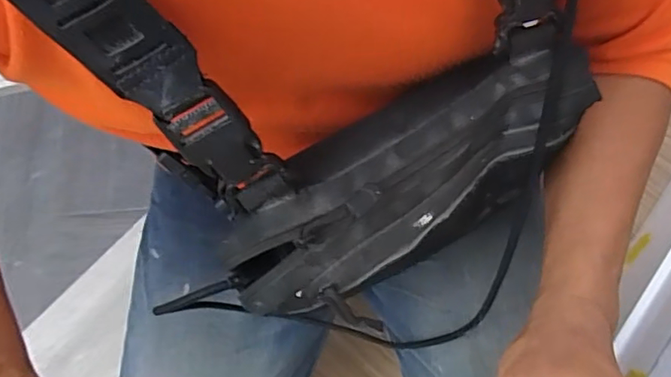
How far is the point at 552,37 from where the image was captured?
0.261 m

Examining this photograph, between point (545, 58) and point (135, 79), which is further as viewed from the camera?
point (545, 58)

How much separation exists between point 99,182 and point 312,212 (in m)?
0.676

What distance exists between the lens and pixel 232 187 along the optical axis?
27.1 cm

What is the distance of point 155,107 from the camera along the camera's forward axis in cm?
24.3

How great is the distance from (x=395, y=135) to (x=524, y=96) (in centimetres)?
7.6

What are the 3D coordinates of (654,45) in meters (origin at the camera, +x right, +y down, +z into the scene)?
(0.214, -0.096, 0.326)

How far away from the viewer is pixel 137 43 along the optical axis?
8.81 inches

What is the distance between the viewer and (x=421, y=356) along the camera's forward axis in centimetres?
43.9

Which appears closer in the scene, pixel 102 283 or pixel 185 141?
pixel 185 141

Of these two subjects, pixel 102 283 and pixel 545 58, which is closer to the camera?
pixel 545 58

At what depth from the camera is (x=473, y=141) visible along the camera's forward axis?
292mm

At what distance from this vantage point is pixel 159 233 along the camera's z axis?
534 millimetres

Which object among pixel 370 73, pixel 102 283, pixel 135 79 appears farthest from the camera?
pixel 102 283

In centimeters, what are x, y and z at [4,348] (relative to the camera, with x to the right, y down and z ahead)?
(-16.1, 7.8, 29.0)

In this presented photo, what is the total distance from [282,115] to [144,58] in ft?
0.339

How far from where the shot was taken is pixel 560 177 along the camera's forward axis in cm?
33.5

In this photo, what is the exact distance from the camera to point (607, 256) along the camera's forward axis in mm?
294

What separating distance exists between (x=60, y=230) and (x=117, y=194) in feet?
0.300

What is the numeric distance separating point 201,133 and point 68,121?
0.738m

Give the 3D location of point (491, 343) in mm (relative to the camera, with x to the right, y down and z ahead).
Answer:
(120, 119, 396)

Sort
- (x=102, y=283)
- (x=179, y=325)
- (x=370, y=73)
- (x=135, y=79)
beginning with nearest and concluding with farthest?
(x=135, y=79)
(x=370, y=73)
(x=179, y=325)
(x=102, y=283)

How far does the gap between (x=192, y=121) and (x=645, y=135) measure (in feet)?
0.922
